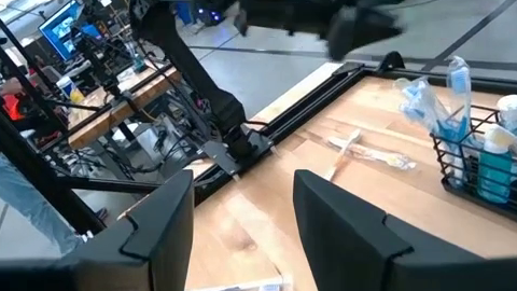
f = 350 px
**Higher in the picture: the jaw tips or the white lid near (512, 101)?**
The white lid near (512, 101).

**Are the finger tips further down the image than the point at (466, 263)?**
No.

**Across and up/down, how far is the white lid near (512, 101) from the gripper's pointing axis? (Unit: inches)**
Right by 12.2 in / down by 2.0 in.

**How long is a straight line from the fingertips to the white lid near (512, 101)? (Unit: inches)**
Approximately 16.1 in.

